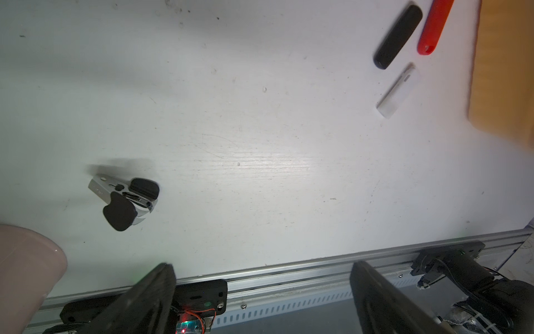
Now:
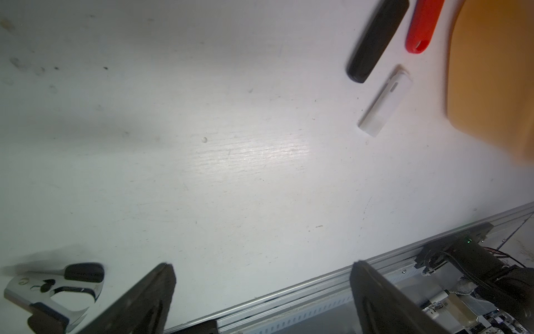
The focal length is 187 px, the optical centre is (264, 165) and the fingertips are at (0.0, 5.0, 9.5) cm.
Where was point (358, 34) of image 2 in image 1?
[385, 32]
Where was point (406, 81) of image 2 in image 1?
[416, 75]
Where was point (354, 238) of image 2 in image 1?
[360, 222]
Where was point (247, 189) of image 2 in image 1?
[284, 143]
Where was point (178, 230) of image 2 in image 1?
[224, 168]
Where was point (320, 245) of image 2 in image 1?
[330, 220]
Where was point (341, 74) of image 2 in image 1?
[369, 61]
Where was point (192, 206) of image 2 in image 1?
[240, 148]
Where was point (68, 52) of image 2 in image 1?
[200, 2]
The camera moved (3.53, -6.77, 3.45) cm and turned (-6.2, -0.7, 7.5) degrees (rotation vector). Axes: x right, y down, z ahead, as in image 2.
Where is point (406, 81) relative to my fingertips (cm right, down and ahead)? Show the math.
Same point in image 1: (416, 75)
Lens distortion: small
With the camera's turn undone = (416, 75) rotated by (6.2, 0.7, -7.5) degrees = (415, 26)
Shift in y = 26 - 81 = -55 px
Pixels from centre = 26 - 165 = -139 px
Depth = (focal length × move down - pixels from centre × move ahead) / shift = (187 × (-6.77) - (-139) × 3.45) / (-55) = (-1265.99 - (-479.55)) / (-55) = -786.44 / (-55) = 14.3 cm
Right of the camera ≈ 10.8 cm
Down from the camera ≈ -6.0 cm
From the fingertips = (right, down, depth) - fingertips = (10.8, -6.0, 14.3) - (0.0, 5.0, 9.5) = (10.8, -11.0, 4.8) cm
Between the fingers? no
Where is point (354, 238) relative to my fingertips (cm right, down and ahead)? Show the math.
Same point in image 1: (360, 222)
Lens distortion: small
With the camera's turn undone = (360, 222) rotated by (6.2, 0.7, -7.5) degrees = (366, 188)
Shift in y = 188 - 238 = -50 px
Pixels from centre = 188 - 165 = 23 px
Depth = (focal length × move down - pixels from centre × move ahead) / shift = (187 × (-6.77) - 23 × 3.45) / (-50) = (-1265.99 - 79.35) / (-50) = -1345.34 / (-50) = 26.9 cm
Right of the camera ≈ 12.9 cm
Down from the camera ≈ 9.9 cm
From the fingertips = (right, down, depth) - fingertips = (12.9, 9.9, 26.9) - (0.0, 5.0, 9.5) = (12.9, 4.9, 17.4) cm
Between the fingers? no
